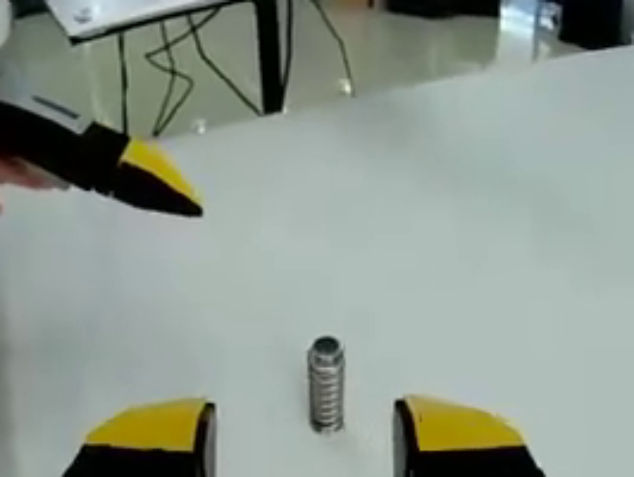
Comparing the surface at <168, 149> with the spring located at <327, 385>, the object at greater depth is the surface at <168, 149>.
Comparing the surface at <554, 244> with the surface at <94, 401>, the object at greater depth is the surface at <554, 244>.
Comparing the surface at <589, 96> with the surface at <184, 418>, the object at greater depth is the surface at <589, 96>.
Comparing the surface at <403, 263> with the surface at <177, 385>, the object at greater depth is the surface at <403, 263>.
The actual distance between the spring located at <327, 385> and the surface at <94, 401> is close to 12.7 cm.
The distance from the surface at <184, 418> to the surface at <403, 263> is 25.4 cm.
